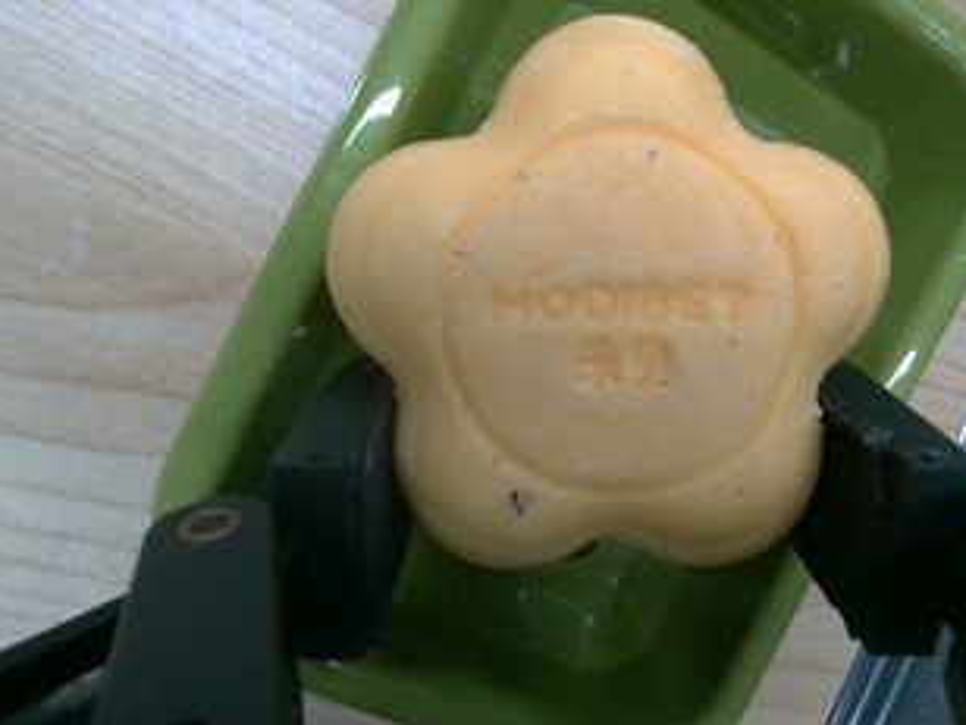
Question: Is the 0.1 m finger gap too small to fit the matte orange soap?
Answer: No

Question: Is the matte orange soap farther from the camera than the glossy green dish @ (x=597, y=651)? Answer farther if so, closer if not.
Answer: Closer

Question: To bring the matte orange soap over to the glossy green dish @ (x=597, y=651), does the robot need to move it down or up in the image?
Answer: Down

